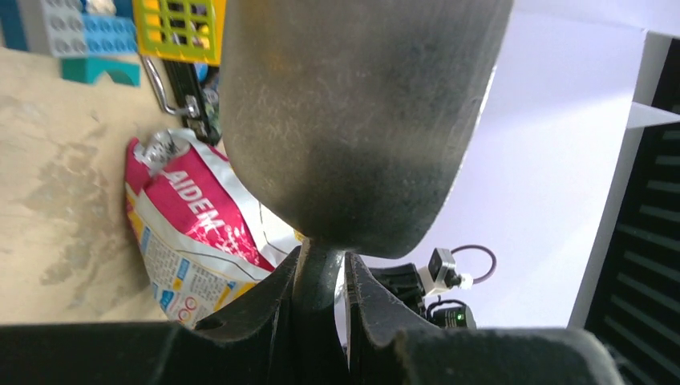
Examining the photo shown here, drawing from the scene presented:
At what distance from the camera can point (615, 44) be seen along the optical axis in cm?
82.6

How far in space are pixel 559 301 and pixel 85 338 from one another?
113.6cm

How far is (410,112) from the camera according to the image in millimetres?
76

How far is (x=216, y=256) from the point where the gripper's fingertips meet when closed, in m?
0.31

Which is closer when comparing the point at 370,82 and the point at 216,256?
the point at 370,82

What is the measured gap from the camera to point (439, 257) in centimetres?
52.2

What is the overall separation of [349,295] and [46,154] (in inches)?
14.05

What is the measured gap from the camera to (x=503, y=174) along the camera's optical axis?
0.89 metres

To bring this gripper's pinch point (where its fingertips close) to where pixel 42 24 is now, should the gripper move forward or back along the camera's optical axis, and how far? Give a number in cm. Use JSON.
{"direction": "forward", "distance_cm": 10.3}

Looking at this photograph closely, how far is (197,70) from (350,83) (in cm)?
51.1

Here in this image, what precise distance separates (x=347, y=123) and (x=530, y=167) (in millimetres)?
943

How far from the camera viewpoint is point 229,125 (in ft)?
0.30

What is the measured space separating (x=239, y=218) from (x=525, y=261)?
0.81 m

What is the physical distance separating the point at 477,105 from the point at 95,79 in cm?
37.0

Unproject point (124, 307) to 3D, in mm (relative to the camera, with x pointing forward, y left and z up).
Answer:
(466, 302, -153)

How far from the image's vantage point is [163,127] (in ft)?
1.58

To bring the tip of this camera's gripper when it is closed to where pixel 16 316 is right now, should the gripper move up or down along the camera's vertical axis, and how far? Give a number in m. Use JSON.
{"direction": "down", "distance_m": 0.086}

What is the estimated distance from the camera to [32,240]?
0.31 m

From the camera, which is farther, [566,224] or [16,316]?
[566,224]

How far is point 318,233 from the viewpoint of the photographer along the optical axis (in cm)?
9.3

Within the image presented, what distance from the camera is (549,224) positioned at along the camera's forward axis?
910 millimetres

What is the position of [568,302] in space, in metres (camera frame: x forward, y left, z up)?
(0.942, -0.616, -0.296)

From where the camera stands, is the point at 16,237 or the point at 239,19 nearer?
the point at 239,19

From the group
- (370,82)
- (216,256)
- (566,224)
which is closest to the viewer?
(370,82)

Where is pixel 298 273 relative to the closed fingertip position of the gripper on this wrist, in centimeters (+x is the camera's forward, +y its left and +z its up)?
(-4.3, 0.6, 0.1)

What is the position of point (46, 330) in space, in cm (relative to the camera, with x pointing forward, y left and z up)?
(3.2, 2.8, -1.3)

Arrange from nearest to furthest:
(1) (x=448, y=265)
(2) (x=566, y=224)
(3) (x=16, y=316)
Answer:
1. (3) (x=16, y=316)
2. (1) (x=448, y=265)
3. (2) (x=566, y=224)
